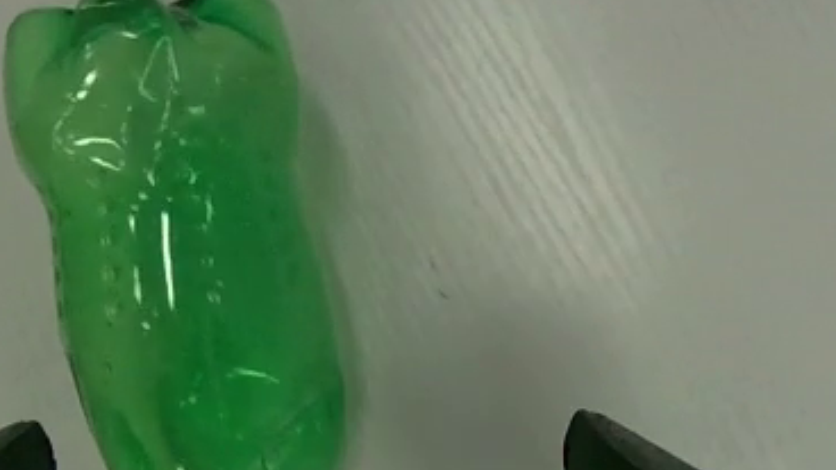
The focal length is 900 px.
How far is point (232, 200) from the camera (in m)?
0.185
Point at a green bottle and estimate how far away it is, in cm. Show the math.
Location: (148, 107)
Endpoints: (73, 370), (329, 306)
Apparent size = √((329 - 73)² + (370 - 306)²) = 264 px
True size ≈ 5.8 cm
Depth = focal length · true size / apparent size = 900 · 5.8 / 264 = 19.8 cm
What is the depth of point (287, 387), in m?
0.197
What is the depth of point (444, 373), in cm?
22.5
